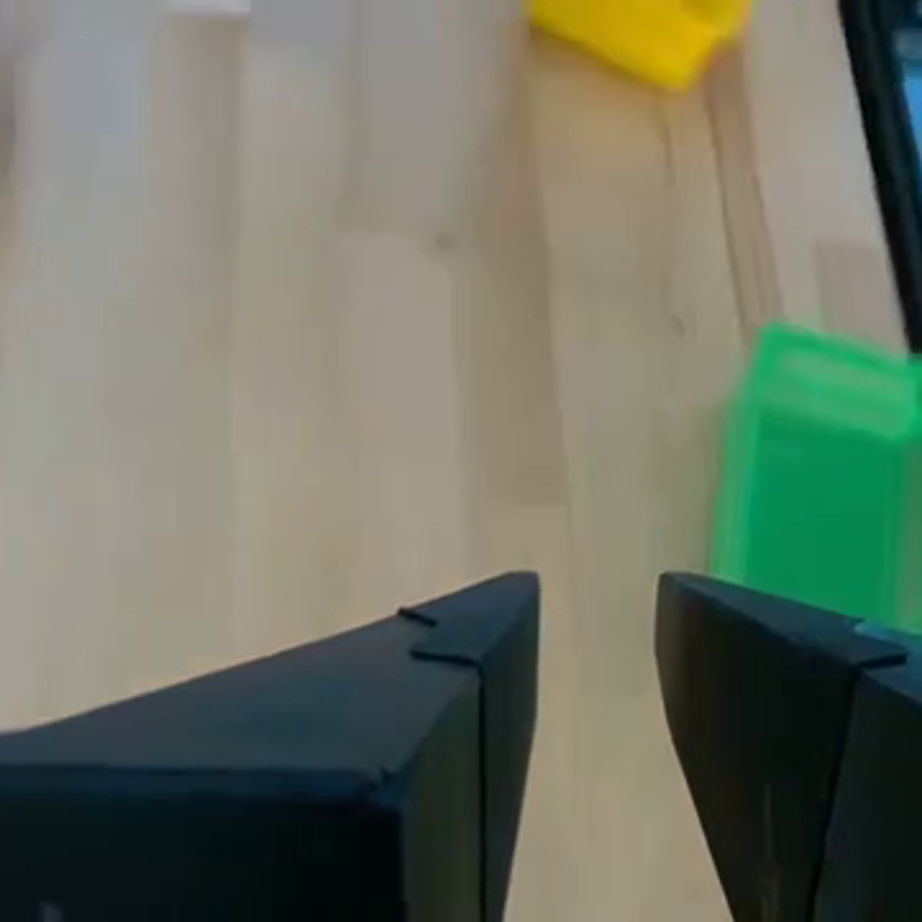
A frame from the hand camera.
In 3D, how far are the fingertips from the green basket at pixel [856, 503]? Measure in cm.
35.6 cm
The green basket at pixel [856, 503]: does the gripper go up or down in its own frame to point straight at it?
down
